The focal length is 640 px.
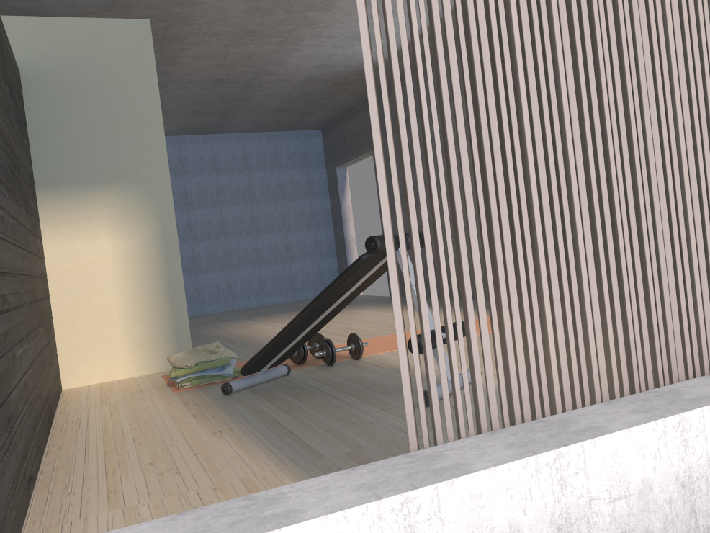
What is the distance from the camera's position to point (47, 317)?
3.82 m

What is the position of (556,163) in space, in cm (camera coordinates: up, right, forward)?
(25, 49, 153)

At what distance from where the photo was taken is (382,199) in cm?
134

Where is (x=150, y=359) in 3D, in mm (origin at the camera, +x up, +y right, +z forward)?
(-656, -1452, 4525)

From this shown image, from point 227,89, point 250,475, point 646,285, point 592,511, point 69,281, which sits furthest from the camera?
point 227,89

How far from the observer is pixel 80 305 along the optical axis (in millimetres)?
4360

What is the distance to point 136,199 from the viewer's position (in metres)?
4.52

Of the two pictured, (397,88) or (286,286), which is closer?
(397,88)

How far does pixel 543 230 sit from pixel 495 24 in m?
0.49

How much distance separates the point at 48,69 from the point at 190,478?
3.35 m

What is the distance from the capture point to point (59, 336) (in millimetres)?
4308

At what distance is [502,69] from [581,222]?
0.42 metres

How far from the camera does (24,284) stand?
2817 millimetres

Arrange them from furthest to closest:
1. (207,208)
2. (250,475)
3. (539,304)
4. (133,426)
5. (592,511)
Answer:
(207,208) > (133,426) > (250,475) > (539,304) > (592,511)

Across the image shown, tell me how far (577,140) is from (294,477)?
131 centimetres

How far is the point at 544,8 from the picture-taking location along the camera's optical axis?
4.96 feet

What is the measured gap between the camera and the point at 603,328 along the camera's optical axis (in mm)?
1602

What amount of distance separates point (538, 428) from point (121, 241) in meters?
3.73

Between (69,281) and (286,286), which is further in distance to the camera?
(286,286)

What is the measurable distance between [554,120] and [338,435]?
1.45m

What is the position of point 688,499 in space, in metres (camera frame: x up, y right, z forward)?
(-0.50, 0.71, 1.37)

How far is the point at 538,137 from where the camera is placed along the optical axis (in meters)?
1.50
